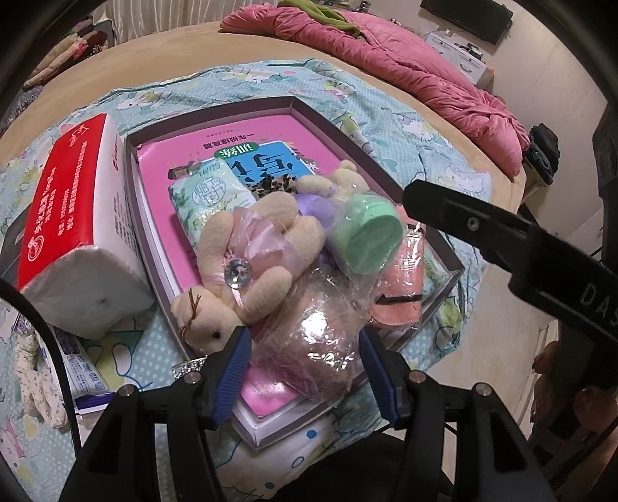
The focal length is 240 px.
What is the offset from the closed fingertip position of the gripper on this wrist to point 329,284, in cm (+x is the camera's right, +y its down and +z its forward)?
(1.3, -2.7, 0.3)

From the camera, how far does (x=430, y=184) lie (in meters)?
0.09

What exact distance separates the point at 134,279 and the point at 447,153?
487mm

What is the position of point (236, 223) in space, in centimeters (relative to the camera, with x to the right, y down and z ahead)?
(-3.9, -2.6, 12.6)

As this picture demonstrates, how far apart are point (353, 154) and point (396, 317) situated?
19.1cm

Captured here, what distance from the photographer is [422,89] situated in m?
0.46

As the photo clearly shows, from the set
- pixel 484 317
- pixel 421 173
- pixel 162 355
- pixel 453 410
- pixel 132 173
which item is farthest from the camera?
pixel 484 317

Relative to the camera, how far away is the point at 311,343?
121 mm

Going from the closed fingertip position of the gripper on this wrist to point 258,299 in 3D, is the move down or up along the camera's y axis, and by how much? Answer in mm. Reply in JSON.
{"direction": "up", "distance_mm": 20}

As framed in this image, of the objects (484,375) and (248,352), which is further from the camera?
(484,375)

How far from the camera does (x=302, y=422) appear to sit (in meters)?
0.12

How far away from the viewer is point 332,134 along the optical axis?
9.85 inches

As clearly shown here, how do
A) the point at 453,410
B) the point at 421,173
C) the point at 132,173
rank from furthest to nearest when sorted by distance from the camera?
the point at 421,173 → the point at 132,173 → the point at 453,410

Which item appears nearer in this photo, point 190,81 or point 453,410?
point 453,410

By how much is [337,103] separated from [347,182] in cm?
22.5

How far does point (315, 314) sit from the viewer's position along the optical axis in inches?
4.92

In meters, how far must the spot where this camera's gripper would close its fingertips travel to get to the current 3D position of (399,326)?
0.06

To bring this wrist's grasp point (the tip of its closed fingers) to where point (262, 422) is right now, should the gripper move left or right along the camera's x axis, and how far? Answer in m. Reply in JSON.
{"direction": "left", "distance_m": 0.027}

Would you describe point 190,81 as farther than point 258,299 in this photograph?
Yes

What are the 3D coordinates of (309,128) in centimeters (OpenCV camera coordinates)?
(0.4, -18.6, 27.1)

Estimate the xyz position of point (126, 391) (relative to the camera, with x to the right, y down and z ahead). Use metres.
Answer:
(-0.068, 0.046, 0.061)

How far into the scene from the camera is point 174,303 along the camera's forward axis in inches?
4.72

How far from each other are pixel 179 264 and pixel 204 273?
54 mm

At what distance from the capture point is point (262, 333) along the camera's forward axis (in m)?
0.13

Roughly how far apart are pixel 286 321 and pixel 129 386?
8.5cm

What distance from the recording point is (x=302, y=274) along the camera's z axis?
0.434 ft

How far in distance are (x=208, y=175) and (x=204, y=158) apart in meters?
0.08
